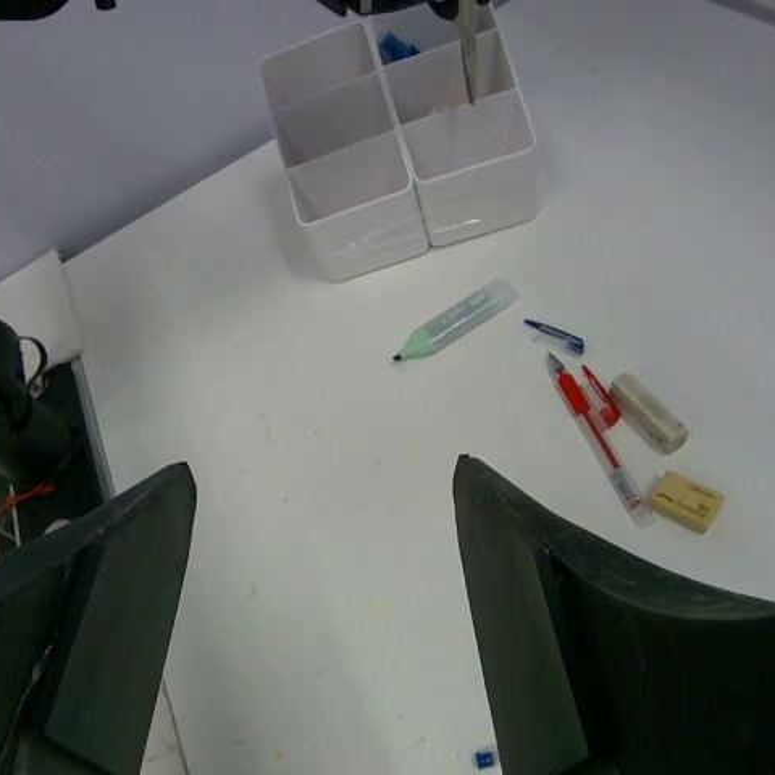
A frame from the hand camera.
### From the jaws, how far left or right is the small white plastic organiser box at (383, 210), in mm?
right: 36

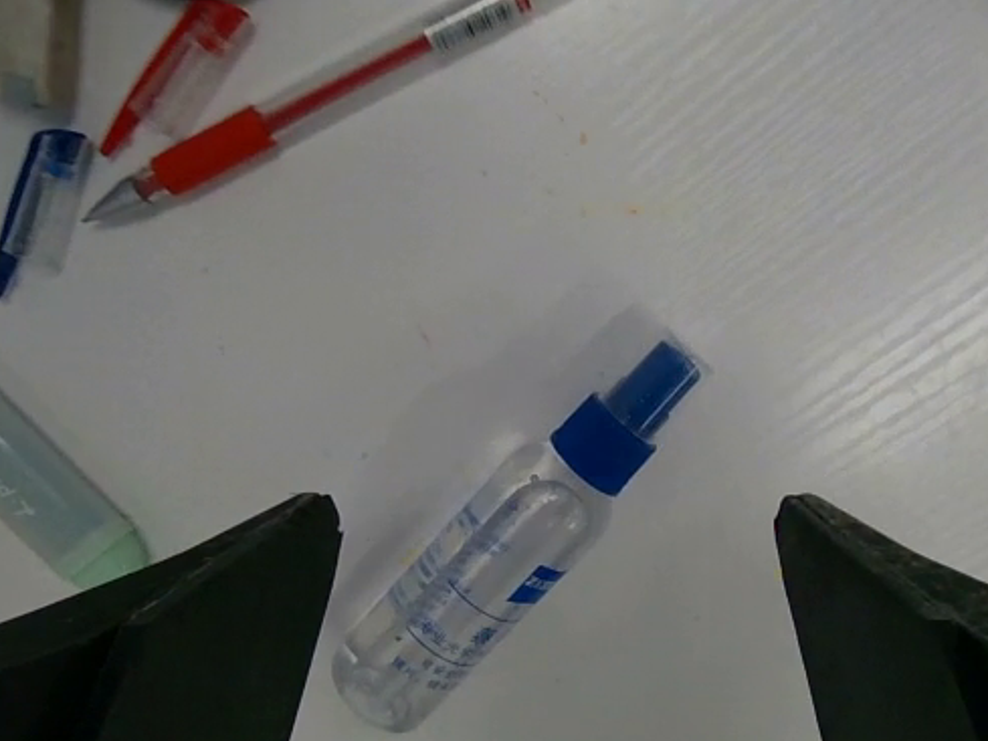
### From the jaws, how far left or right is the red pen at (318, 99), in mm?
left: 59

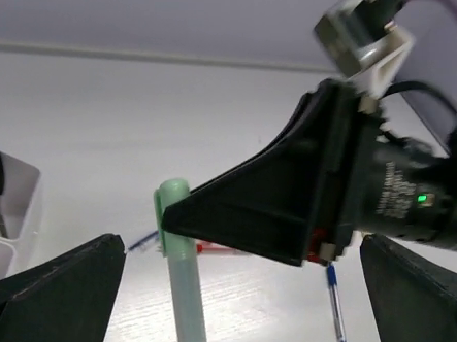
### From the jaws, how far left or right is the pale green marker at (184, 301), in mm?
left: 37

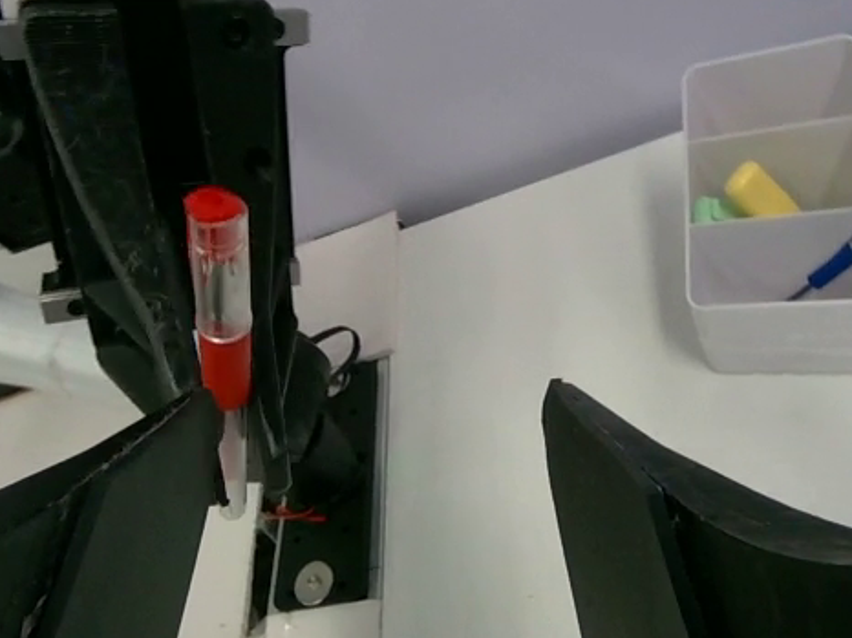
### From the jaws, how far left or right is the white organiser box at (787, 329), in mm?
right: 221

